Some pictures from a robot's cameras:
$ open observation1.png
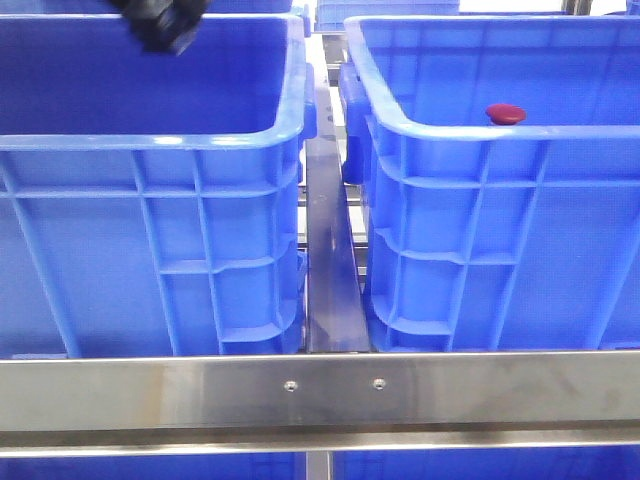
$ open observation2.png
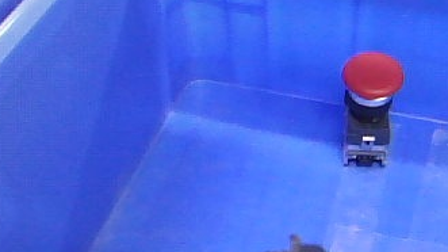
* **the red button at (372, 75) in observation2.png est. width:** 1.5 inches
